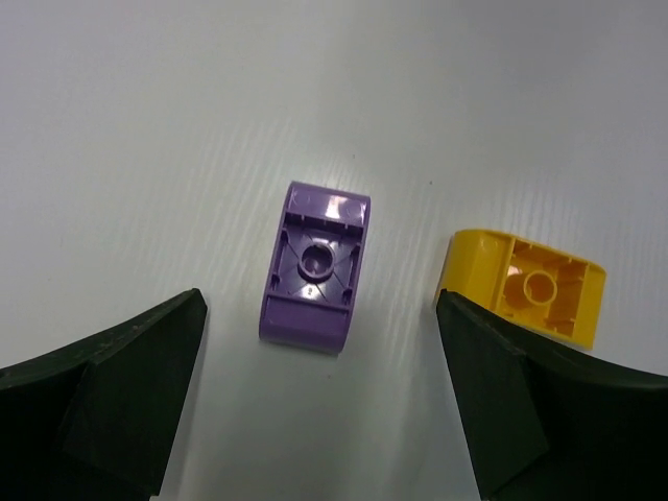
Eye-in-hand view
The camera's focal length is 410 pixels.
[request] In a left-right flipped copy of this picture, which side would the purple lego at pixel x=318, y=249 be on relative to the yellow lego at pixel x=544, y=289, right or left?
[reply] Right.
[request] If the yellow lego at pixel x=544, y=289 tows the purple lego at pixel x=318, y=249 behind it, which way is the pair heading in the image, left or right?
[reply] Right.
